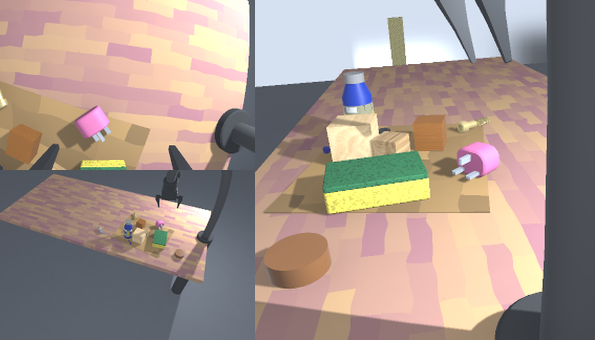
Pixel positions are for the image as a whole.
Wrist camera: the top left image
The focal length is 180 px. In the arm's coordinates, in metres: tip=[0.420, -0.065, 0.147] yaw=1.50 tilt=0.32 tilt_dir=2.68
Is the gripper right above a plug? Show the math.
Plug: at (92, 123)
Spot straight below the gripper: (107, 115)
Gap right in the image ≈ -0.022 m
Gap up in the image ≈ -0.005 m
Image right, in the arm's axes = (cos(yaw), sin(yaw)) = (cos(1.50), sin(1.50)) = (0.071, 0.997)
Image up, in the arm's axes = (-sin(yaw), cos(yaw)) = (-0.997, 0.071)
Move = gap right × image right + gap up × image up = -0.022 × (0.071, 0.997) + (-0.005) × (-0.997, 0.071) = (0.003, -0.022) m
New position = tip + move = (0.420, -0.065) + (0.003, -0.022) = (0.423, -0.087) m
Distance to move = √(0.003² + (-0.022)²) = 0.022 m
Lined up (within 0.02 m)? 0.022 ≥ 0.02, so no
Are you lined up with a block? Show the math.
Block: at (23, 143)
Spot straight below the gripper: (107, 115)
Gap right in the image ≈ -0.127 m
Gap up in the image ≈ -0.034 m
Image right, in the arm's axes = (cos(yaw), sin(yaw)) = (cos(1.50), sin(1.50)) = (0.071, 0.997)
Image up, in the arm's axes = (-sin(yaw), cos(yaw)) = (-0.997, 0.071)
Move = gap right × image right + gap up × image up = -0.127 × (0.071, 0.997) + (-0.034) × (-0.997, 0.071) = (0.025, -0.129) m
New position = tip + move = (0.420, -0.065) + (0.025, -0.129) = (0.445, -0.194) m
Distance to move = √(0.025² + (-0.129)²) = 0.131 m
Lined up (within 0.02 m)? 0.131 ≥ 0.02, so no
